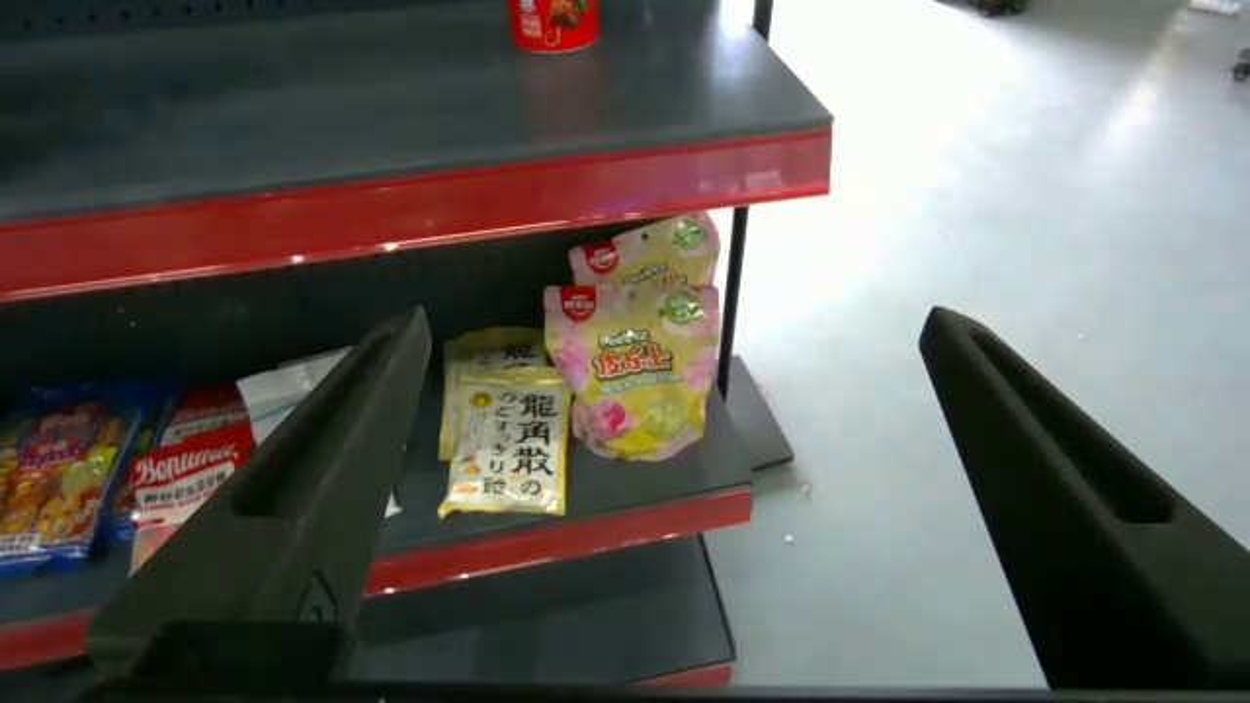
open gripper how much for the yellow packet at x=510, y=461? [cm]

Roughly 12.0 cm.

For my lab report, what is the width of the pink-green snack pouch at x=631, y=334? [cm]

Around 15.8 cm, I'd say.

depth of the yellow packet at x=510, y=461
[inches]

Its depth is about 27.8 in.

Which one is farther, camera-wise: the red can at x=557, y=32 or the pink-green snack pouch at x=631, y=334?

Probably the pink-green snack pouch.

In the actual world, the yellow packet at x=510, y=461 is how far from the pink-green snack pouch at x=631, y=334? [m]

Looks like 0.200 m.

